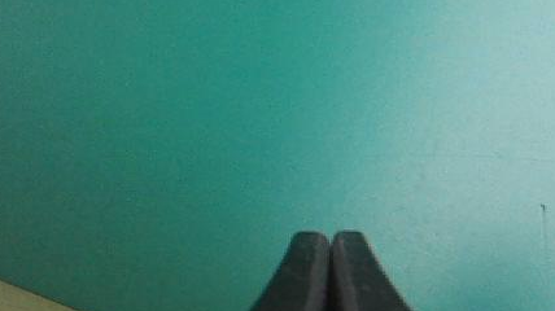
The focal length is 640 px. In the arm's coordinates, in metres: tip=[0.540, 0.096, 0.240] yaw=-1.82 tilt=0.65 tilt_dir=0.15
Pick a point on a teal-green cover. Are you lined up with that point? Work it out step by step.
Teal-green cover: pixel (453, 23)
Spot straight below the gripper: (430, 271)
Offset right in the image ≈ 0.013 m
Offset up in the image ≈ 0.112 m
Image right, in the arm's axes = (cos(yaw), sin(yaw)) = (cos(-1.82), sin(-1.82)) = (-0.247, -0.969)
Image up, in the arm's axes = (-sin(yaw), cos(yaw)) = (0.969, -0.247)
Move = offset right · image right + offset up · image up = 0.013 · (-0.247, -0.969) + 0.112 · (0.969, -0.247) = (0.105, -0.040) m
Goal = tip + move = (0.540, 0.096) + (0.105, -0.040) = (0.645, 0.056) m
Length of the move = √(0.105² + (-0.040)²) = 0.112 m
Lined up (within 0.02 m)? 0.112 ≥ 0.02, so no
